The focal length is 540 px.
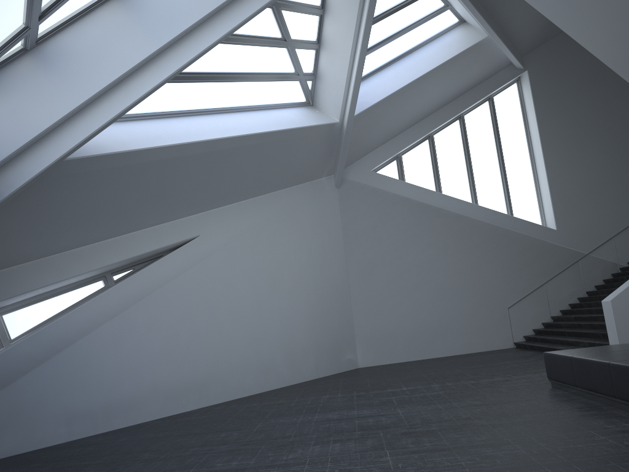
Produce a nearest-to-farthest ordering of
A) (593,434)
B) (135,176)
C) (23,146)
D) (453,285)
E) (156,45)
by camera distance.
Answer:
(593,434) < (23,146) < (156,45) < (135,176) < (453,285)

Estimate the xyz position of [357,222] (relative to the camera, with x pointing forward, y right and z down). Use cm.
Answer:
(1716, 136, -44)

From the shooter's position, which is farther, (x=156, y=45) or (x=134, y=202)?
(x=134, y=202)

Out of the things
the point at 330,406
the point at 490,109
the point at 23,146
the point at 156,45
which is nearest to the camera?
the point at 23,146

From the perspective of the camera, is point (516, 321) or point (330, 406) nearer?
point (330, 406)

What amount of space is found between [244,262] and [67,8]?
6.78 m

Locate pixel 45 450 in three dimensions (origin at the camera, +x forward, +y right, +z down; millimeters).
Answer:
(8194, -4052, 3229)

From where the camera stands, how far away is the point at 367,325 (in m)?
16.6

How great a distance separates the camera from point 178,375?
10.8m

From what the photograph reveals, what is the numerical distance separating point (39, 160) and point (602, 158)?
61.0ft

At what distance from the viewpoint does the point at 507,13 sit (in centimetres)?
1709

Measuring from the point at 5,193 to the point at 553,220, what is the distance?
16811 millimetres

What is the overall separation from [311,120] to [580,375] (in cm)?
942

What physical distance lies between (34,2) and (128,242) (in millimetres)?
5003

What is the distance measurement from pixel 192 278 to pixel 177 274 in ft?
1.31

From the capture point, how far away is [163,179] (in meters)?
10.7

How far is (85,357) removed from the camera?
9299 mm

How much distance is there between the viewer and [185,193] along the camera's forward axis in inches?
455

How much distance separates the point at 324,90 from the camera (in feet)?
49.6

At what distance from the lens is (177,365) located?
10.8 metres

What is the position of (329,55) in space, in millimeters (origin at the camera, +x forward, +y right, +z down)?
(14275, 394, -4741)

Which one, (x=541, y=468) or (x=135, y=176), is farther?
(x=135, y=176)

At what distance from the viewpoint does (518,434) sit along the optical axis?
6.00 meters
